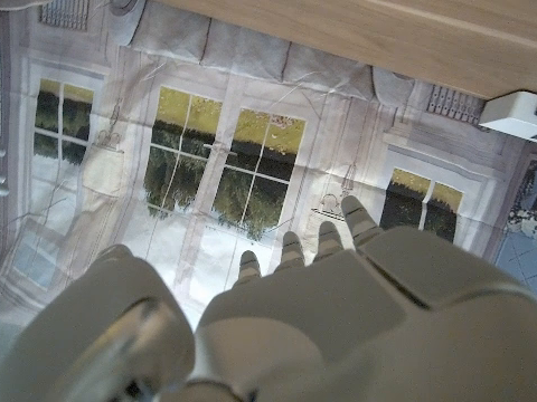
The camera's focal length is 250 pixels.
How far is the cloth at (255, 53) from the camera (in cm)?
56.6
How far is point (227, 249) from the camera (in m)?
0.54
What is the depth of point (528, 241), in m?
0.51
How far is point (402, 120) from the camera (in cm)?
50.8
